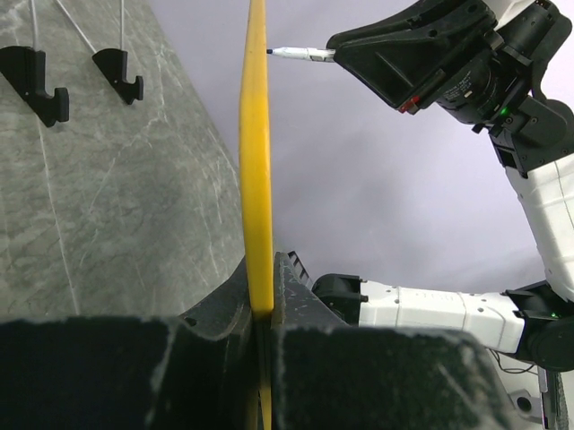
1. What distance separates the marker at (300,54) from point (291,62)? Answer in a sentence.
A straight line from the marker at (300,54) to point (291,62) would be 45.7 cm long.
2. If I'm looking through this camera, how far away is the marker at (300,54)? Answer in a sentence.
The marker at (300,54) appears at a camera distance of 27.7 cm.
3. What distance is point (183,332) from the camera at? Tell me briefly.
Point (183,332) lies at roughly 4.1 cm from the camera.
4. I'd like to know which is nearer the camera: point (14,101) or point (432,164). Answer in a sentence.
Between point (14,101) and point (432,164), the lens is nearest to point (14,101).
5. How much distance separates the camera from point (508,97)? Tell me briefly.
The image puts point (508,97) at a depth of 34.9 cm.
